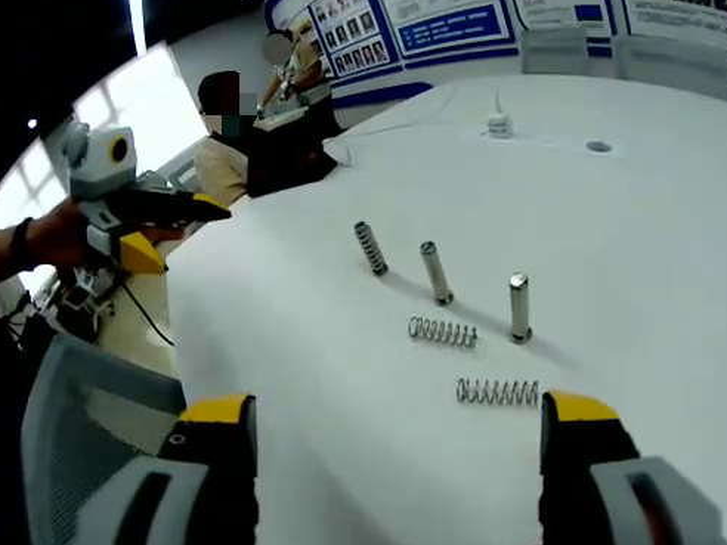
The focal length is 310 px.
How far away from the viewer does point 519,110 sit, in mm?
526 millimetres.

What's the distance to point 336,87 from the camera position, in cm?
336.1 centimetres.

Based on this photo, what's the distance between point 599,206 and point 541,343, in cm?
18.2 centimetres.

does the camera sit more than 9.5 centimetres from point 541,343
Yes.

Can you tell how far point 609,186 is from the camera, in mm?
262 millimetres.

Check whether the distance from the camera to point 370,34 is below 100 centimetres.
No.

